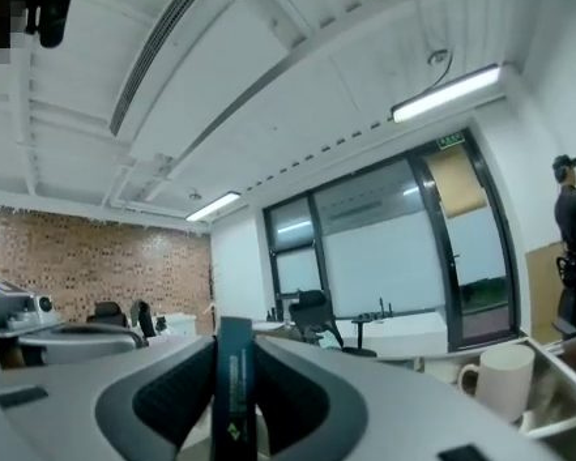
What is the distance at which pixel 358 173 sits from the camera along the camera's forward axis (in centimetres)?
299.6

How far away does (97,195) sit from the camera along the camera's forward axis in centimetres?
215.4

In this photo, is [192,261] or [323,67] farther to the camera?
[192,261]

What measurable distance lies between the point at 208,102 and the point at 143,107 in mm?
534

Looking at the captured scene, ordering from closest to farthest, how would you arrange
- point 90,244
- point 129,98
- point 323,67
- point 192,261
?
point 129,98, point 323,67, point 90,244, point 192,261

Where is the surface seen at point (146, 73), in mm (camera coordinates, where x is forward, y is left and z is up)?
(899, 871, 1089)

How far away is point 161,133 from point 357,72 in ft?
6.29

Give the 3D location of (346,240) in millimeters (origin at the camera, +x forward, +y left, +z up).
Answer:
(2972, -870, -150)

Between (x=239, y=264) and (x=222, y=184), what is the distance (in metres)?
1.53

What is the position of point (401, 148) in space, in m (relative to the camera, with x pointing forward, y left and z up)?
(2.613, -1.621, 1.124)

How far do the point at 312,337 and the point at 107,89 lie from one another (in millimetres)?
2878

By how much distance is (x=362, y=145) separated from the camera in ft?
8.56

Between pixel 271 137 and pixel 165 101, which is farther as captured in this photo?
pixel 271 137

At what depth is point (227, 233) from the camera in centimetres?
392.1

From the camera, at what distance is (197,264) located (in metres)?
3.77

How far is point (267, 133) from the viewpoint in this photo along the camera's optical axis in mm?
2240

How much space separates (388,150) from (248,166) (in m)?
2.00

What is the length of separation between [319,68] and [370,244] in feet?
7.29

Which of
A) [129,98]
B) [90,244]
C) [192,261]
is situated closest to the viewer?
[129,98]

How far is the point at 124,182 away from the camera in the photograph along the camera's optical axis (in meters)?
1.91

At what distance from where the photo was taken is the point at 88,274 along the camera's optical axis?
201.9 centimetres

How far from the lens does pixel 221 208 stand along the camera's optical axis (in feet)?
12.56

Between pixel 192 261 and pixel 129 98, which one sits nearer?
pixel 129 98
